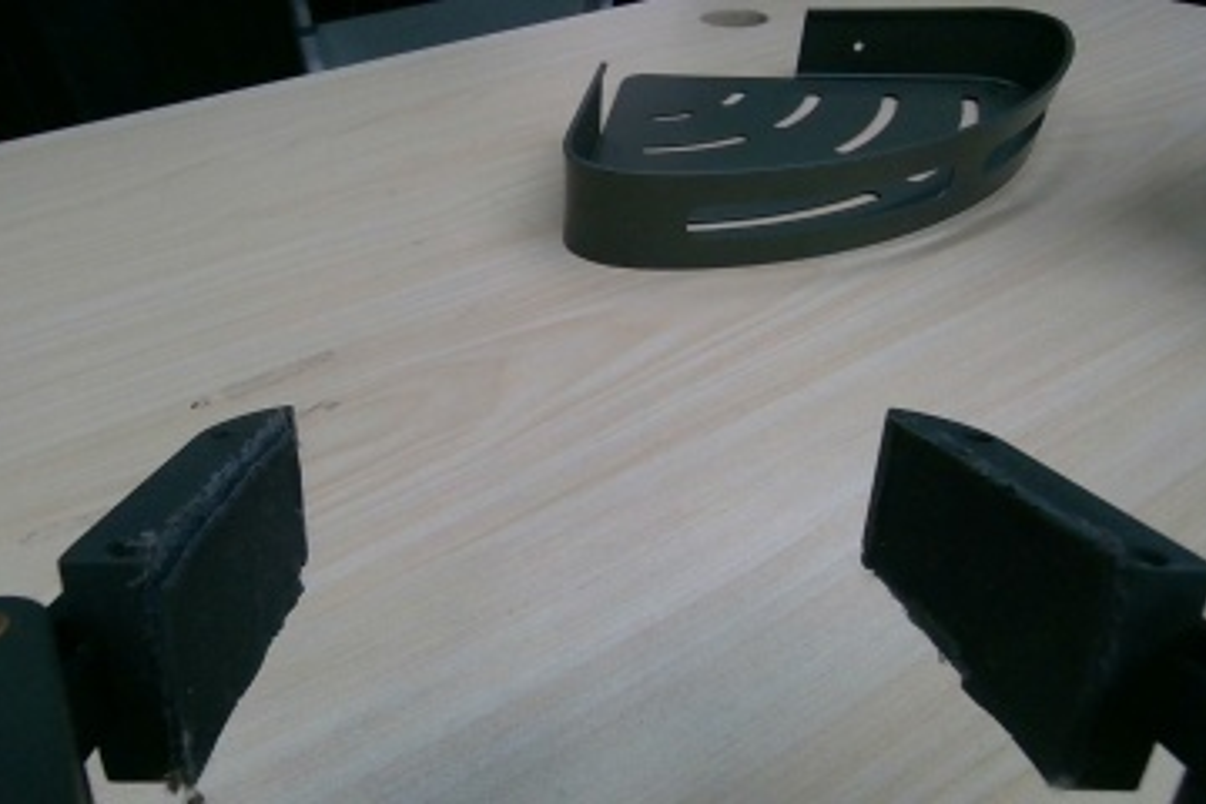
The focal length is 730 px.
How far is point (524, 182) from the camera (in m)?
0.354
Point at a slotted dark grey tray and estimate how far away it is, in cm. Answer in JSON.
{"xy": [738, 172], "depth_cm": 27.1}
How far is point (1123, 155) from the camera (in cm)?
33.8
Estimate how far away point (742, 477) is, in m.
0.210
